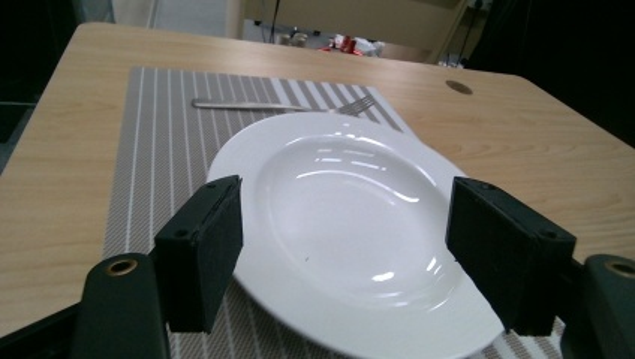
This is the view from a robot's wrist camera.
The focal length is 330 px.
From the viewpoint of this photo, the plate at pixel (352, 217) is 0.249 m away.
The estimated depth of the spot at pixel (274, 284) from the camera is 0.161 m.
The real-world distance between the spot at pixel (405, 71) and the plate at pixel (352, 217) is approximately 0.380 m.
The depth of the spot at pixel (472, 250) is 0.087 m.
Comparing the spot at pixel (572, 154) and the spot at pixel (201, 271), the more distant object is the spot at pixel (572, 154).
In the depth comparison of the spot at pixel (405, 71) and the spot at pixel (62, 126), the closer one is the spot at pixel (62, 126).
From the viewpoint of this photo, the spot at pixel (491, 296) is 0.079 m away.
